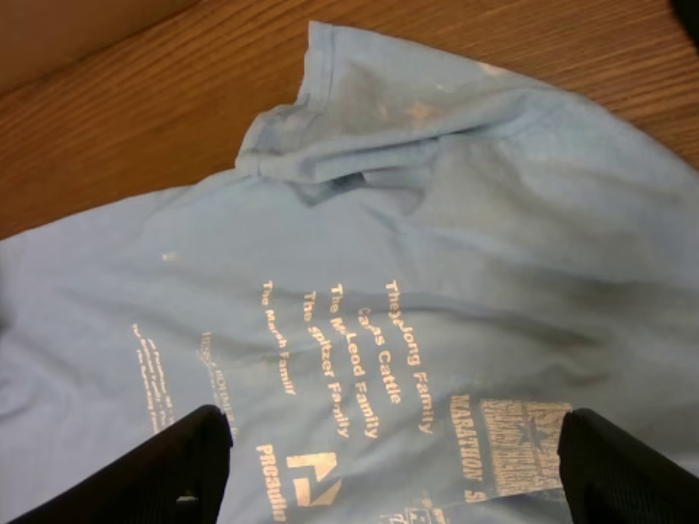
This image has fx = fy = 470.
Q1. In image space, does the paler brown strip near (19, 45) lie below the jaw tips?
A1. No

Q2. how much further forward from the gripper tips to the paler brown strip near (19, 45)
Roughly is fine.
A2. Roughly 32 centimeters

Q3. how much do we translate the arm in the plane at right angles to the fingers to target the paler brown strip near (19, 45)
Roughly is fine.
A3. Left by 29 centimeters, up by 7 centimeters

